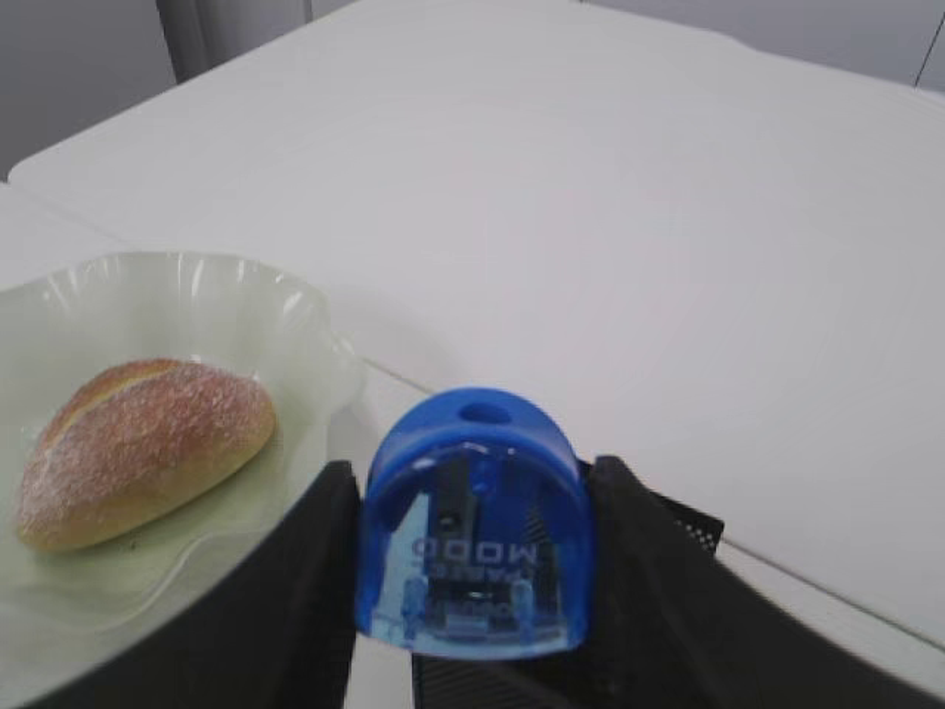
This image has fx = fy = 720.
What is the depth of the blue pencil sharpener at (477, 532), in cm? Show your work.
Real size ≈ 4.0 cm
Edges: (470, 659), (485, 389)
Apparent size = √((485 - 470)² + (659 - 389)²) = 270 px
Distance = focal length · real size / apparent size = 720 · 4.0 / 270 = 10.7 cm
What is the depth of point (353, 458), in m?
0.375
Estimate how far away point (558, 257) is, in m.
0.507
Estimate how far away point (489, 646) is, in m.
0.106
